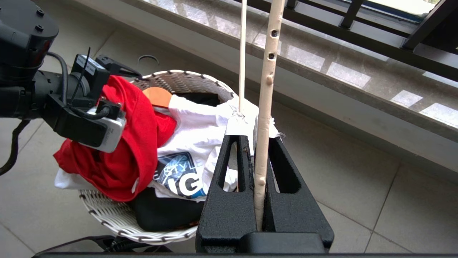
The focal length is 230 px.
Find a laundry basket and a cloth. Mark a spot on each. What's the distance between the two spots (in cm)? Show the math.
Laundry basket: at (181, 81), depth: about 52.5 cm
Cloth: at (118, 171), depth: about 40.6 cm
Offset across the image: about 20.1 cm
Depth offset = 52.5 - 40.6 = 11.9 cm
Straight-line distance = sqrt(offset across the image^2 + depth offset^2) = sqrt(20.1^2 + 11.9^2) = 23.4 cm
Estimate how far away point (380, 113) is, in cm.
56.9
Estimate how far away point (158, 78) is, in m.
0.523
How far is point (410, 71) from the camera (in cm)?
49.6
